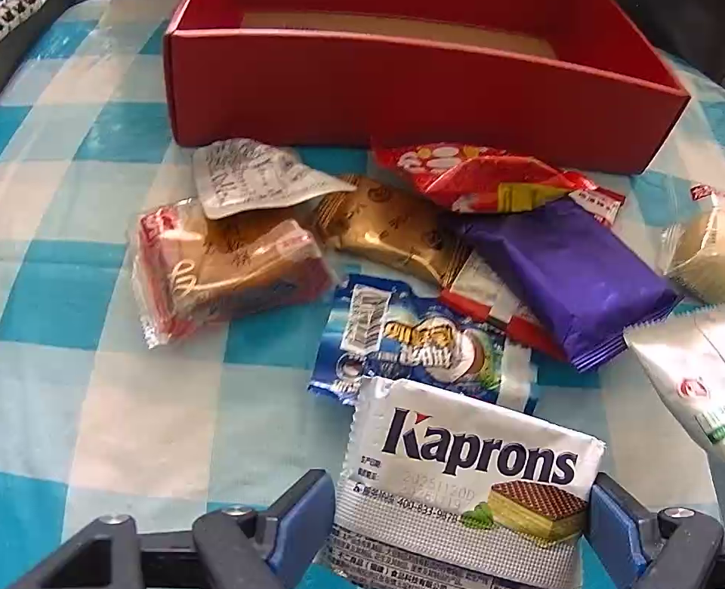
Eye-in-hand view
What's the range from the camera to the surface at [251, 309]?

228 mm.

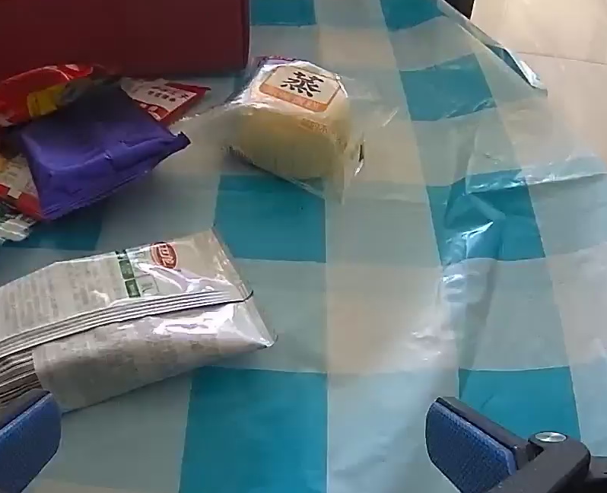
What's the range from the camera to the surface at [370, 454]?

204 mm.

